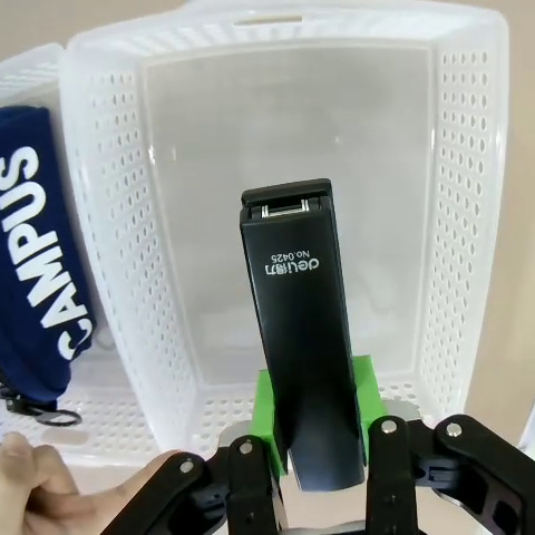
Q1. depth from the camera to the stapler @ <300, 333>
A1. approximately 12.2cm

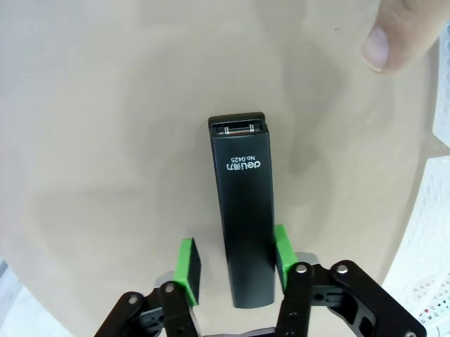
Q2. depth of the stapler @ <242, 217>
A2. approximately 12.7cm

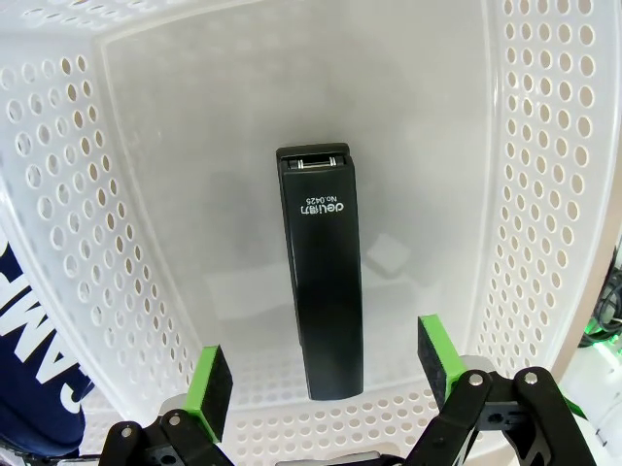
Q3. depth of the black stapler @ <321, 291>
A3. approximately 13.9cm

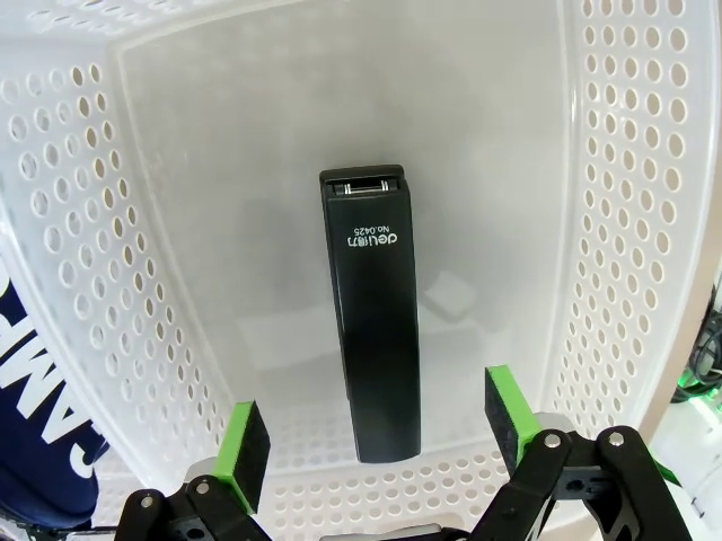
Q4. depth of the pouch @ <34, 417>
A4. approximately 14.3cm

